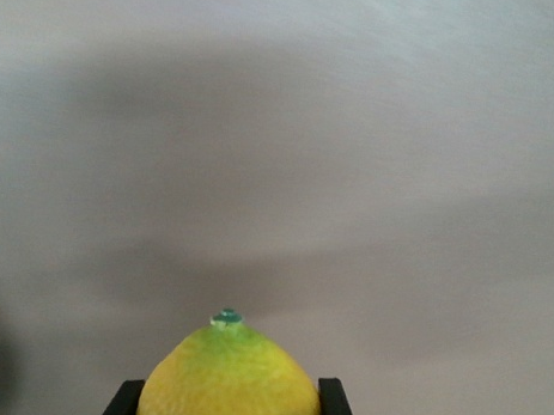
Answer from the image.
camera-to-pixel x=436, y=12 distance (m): 0.21
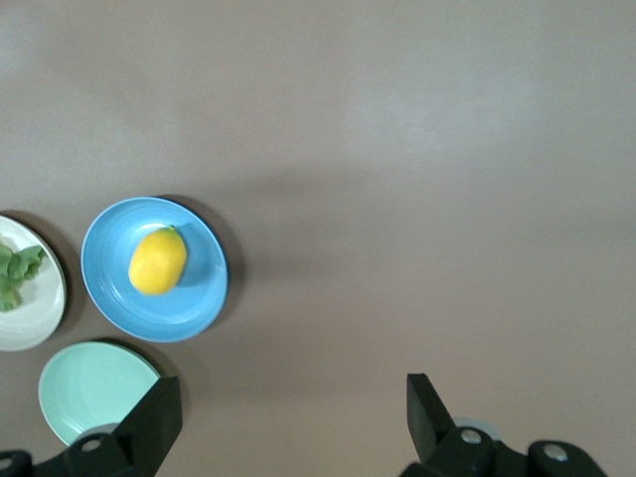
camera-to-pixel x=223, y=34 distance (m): 0.46
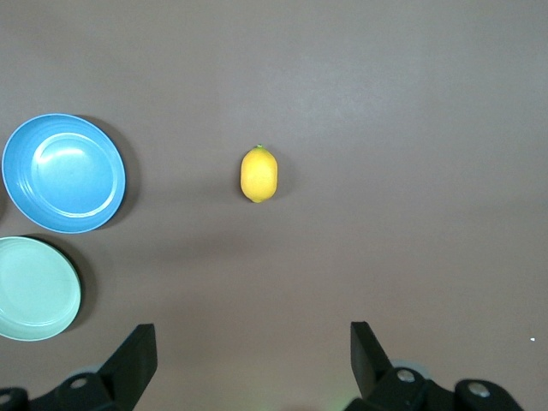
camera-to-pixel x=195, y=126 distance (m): 0.56
